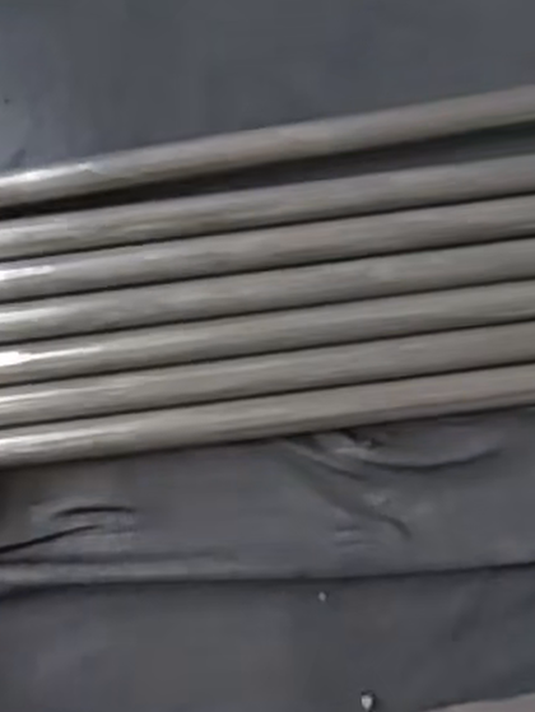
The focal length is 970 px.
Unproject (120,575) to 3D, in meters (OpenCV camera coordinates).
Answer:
(-0.049, 0.072, 0.317)

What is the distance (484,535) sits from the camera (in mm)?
325

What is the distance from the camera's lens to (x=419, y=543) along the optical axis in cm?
32.6

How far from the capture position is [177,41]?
0.347 metres

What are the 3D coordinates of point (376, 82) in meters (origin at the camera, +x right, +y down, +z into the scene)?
(0.039, -0.098, 0.345)

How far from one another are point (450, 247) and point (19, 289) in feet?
0.484

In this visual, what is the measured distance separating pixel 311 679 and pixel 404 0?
0.786 ft

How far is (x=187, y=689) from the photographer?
0.320m

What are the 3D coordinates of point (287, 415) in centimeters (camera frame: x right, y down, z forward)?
(0.7, 2.0, 32.8)

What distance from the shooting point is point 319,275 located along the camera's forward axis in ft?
1.078

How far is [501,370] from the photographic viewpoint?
0.327 m

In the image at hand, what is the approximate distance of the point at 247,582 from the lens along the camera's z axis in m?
0.324

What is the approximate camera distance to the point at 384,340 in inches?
12.96

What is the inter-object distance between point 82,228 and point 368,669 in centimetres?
17.6

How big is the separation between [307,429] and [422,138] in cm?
10.7

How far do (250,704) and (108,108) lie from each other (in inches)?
8.38

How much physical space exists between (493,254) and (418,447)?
0.232 ft

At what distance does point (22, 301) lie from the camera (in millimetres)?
328
